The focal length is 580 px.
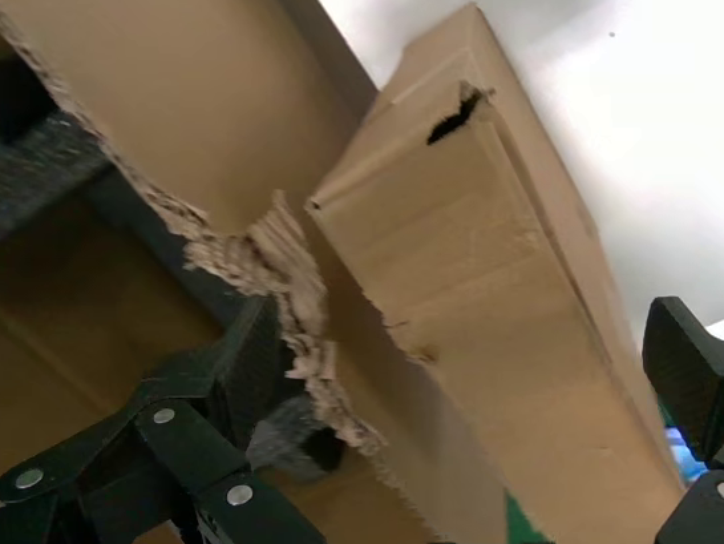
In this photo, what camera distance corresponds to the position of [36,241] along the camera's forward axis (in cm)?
47.7

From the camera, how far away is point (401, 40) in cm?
34.8

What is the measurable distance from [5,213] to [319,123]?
0.735 ft

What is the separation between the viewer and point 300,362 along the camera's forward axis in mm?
245

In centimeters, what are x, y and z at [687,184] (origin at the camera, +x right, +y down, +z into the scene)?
(21.5, -5.8, 36.3)

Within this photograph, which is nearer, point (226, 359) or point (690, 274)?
point (226, 359)

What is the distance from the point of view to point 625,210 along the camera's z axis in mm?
386

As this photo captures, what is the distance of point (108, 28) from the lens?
0.735 ft

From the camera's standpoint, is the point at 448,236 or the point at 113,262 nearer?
the point at 448,236

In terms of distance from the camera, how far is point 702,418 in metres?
0.118

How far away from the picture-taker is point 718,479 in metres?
0.081

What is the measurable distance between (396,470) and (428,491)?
31 mm

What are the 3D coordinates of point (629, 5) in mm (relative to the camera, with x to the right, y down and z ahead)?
(149, -148, 311)

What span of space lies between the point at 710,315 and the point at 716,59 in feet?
0.638

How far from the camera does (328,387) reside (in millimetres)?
247

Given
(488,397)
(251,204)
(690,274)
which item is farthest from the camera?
(690,274)

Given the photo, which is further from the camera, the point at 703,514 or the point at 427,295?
the point at 427,295

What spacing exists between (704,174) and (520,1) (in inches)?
6.47

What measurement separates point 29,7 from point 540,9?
0.250m

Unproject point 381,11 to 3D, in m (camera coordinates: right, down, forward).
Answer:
(0.012, -0.152, 0.339)

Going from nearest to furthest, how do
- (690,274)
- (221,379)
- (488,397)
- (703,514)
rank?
1. (703,514)
2. (221,379)
3. (488,397)
4. (690,274)

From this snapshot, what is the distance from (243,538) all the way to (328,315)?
0.592 ft

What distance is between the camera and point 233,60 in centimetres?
29.5
